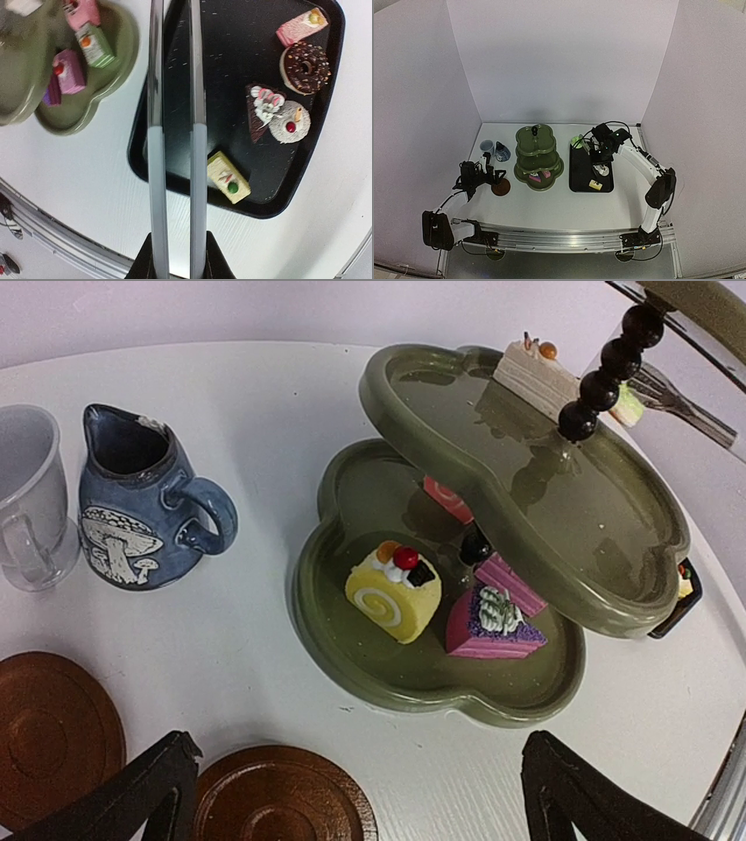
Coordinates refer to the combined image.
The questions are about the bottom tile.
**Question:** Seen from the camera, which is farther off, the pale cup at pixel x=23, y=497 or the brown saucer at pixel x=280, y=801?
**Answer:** For the pale cup at pixel x=23, y=497 versus the brown saucer at pixel x=280, y=801, the deeper object is the brown saucer.

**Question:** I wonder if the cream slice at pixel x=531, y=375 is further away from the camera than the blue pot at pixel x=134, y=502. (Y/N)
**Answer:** Y

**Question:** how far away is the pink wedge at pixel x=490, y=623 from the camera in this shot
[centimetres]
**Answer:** Relative to the camera, the pink wedge at pixel x=490, y=623 sits at a depth of 25.6 centimetres.

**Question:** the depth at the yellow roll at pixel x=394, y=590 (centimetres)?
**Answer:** The estimated depth of the yellow roll at pixel x=394, y=590 from the camera is 23.8 centimetres.

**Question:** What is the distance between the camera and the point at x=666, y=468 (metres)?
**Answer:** The point at x=666, y=468 has a depth from the camera of 0.666 metres.

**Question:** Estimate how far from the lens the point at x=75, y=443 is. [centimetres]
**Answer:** The camera sees the point at x=75, y=443 at a depth of 27.7 centimetres.

